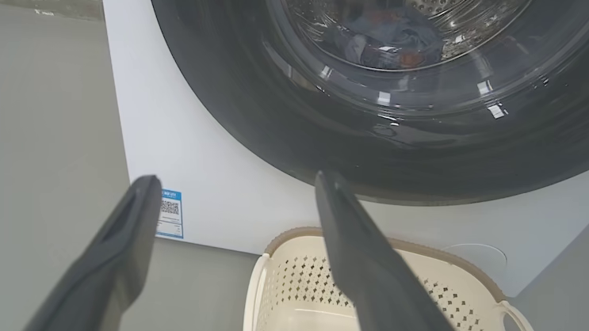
### How far away does the spot at (323, 93) sit from the point where this was shot?
It's roughly 41.0 centimeters from the lens.

### Please identify which of the spot at (312, 45) and the spot at (170, 256) is nearest the camera.
The nearer one is the spot at (312, 45).

### Note to self: check how much farther the spot at (31, 273) is from the camera than the spot at (529, 131).
My estimate is 11.3 centimeters.

### Depth reading at the spot at (255, 238)?
The spot at (255, 238) sits about 57.9 centimeters away.

### Along the viewing direction, how far away is the spot at (525, 236)?
Close to 53.3 centimeters.

